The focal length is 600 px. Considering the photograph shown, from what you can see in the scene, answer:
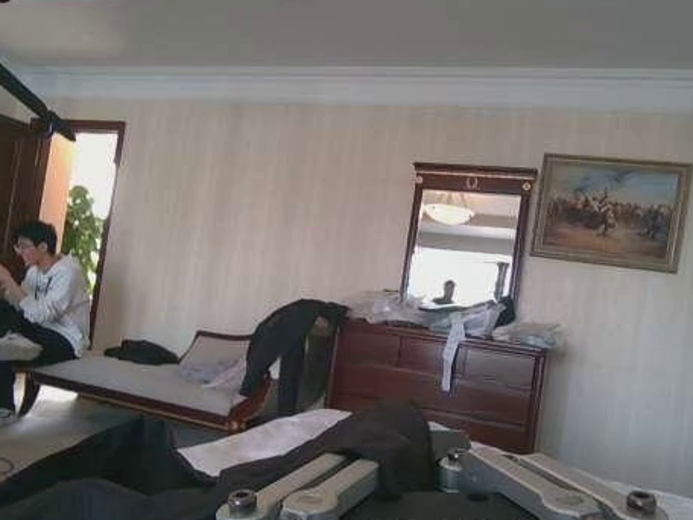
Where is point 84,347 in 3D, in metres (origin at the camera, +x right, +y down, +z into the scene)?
(-1.635, 0.553, 3.814)

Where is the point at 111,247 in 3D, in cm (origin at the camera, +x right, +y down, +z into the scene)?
(-176.9, -9.1, 466.0)

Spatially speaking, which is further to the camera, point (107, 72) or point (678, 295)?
point (107, 72)

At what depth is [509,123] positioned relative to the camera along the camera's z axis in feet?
11.877

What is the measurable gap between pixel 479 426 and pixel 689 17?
2.209 meters

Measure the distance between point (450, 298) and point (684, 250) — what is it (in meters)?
1.334

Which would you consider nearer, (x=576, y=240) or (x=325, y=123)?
(x=576, y=240)

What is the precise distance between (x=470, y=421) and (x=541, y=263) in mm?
1063

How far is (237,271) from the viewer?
13.829ft

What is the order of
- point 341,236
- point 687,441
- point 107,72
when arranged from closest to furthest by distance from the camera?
point 687,441 < point 341,236 < point 107,72

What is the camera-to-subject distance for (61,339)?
368.2 cm

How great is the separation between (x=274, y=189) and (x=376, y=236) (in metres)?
0.829

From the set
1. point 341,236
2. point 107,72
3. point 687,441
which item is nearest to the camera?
point 687,441

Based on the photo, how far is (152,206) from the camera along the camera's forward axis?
179.58 inches

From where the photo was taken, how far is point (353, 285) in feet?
12.705

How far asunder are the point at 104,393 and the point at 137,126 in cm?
213.7

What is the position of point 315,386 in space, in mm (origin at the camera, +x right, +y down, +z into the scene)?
(-172, 717, 3335)

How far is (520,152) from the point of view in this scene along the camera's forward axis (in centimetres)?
357.2

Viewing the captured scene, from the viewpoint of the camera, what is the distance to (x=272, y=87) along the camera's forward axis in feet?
14.110

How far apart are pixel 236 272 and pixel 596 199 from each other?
2.403m

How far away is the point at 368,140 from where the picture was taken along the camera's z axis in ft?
13.020

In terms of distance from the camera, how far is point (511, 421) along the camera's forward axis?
2911 millimetres

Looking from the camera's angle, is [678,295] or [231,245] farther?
[231,245]
